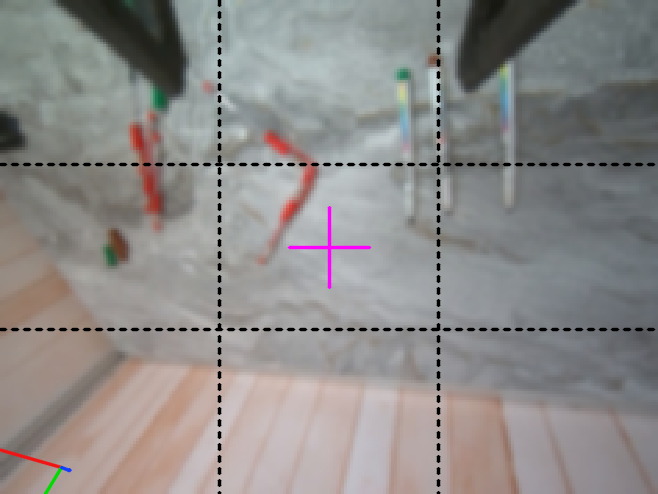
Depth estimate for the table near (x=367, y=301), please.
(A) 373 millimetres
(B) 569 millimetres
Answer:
(A) 373 millimetres
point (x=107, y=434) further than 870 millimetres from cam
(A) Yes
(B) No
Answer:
(B) No
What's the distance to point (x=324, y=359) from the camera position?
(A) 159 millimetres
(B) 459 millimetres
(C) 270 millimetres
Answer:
(B) 459 millimetres
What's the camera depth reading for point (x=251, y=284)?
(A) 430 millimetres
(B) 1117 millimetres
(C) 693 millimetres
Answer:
(A) 430 millimetres
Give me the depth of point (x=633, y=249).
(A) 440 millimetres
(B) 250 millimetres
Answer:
(B) 250 millimetres
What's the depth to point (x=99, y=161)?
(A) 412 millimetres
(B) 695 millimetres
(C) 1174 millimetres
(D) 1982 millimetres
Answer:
(A) 412 millimetres
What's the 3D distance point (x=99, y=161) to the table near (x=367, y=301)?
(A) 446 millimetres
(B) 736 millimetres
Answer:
(A) 446 millimetres
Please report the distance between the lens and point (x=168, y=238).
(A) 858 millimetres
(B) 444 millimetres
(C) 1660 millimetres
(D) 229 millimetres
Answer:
(B) 444 millimetres
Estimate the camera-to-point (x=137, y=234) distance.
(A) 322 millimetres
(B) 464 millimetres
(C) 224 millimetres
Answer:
(B) 464 millimetres
